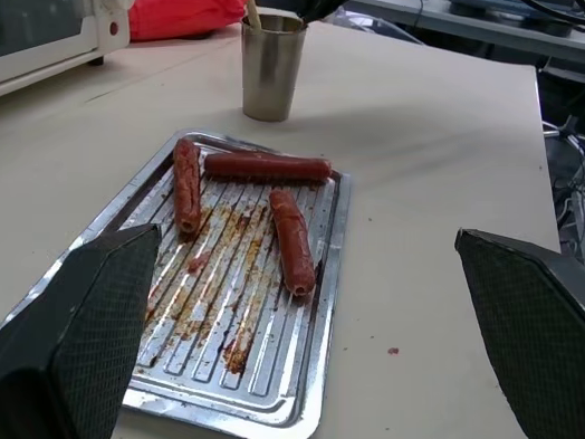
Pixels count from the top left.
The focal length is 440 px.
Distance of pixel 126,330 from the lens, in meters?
Close to 0.081 m.
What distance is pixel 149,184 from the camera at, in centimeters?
29.7 cm.
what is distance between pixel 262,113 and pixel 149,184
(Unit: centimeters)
The distance is about 16.8 cm.
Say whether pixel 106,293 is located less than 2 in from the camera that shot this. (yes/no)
no
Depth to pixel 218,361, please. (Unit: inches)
Depth: 7.8 in.
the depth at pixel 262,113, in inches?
Maybe 16.8 in.
